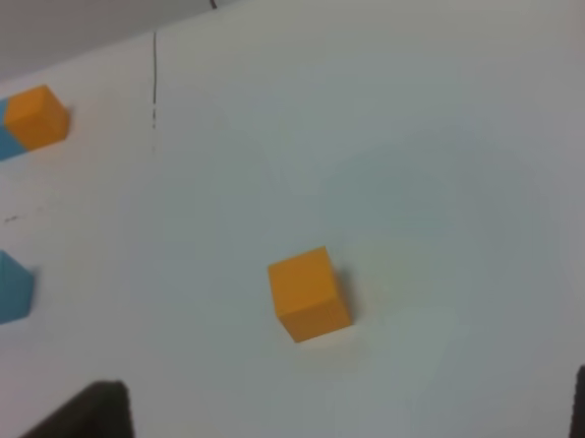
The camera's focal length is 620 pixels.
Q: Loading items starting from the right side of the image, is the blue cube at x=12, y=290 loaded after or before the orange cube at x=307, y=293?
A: After.
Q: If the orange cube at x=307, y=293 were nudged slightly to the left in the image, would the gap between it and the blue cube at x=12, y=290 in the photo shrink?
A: Yes.
